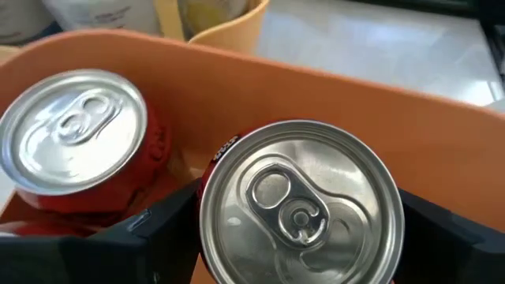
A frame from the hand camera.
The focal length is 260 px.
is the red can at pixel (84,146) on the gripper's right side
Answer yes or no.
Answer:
no
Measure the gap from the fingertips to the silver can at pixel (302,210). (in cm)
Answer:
About 3.6 centimetres straight-line.
